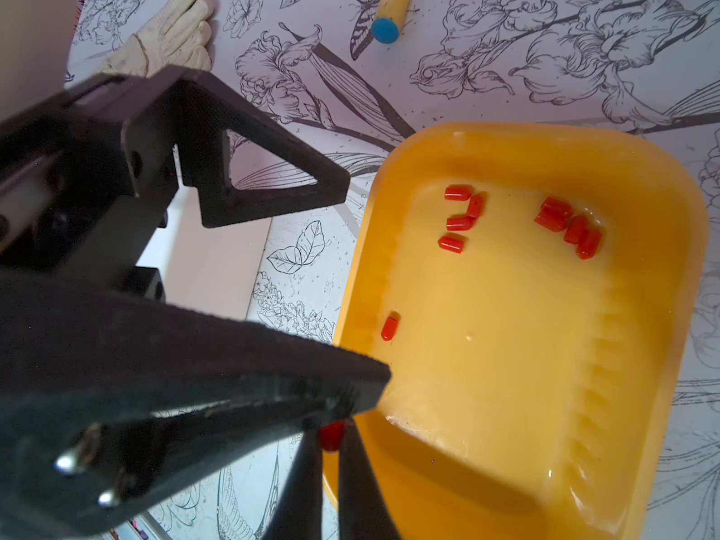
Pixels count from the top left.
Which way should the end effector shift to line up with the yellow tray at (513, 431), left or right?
To grasp the yellow tray at (513, 431), the jaws have to slide right.
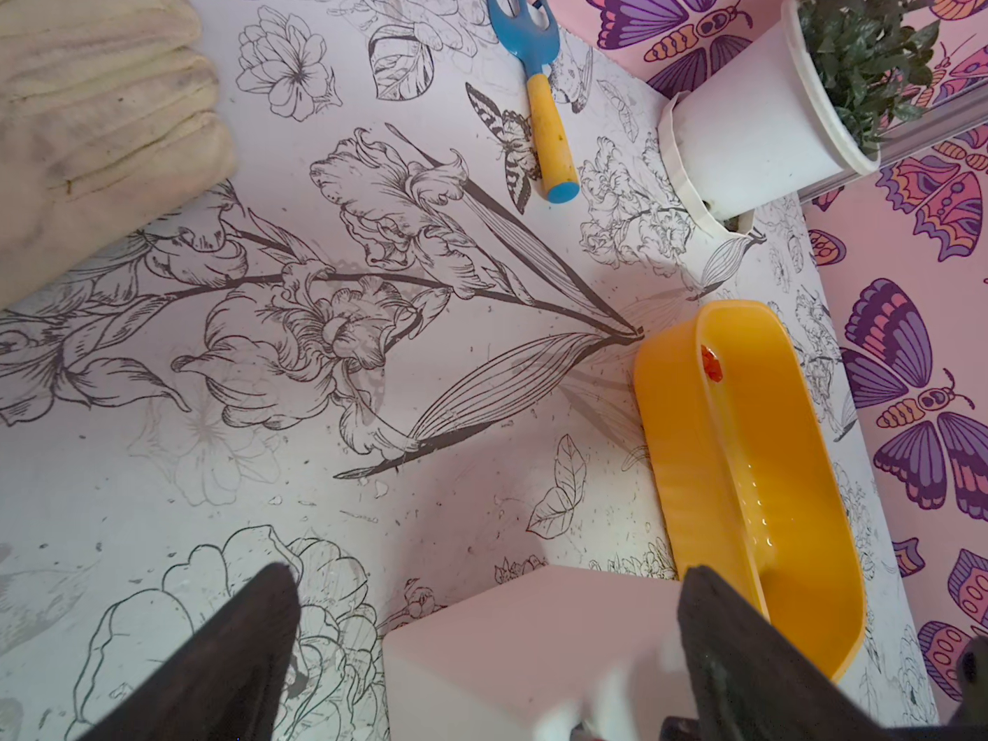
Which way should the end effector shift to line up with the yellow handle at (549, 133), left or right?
To grasp the yellow handle at (549, 133), the jaws have to slide right.
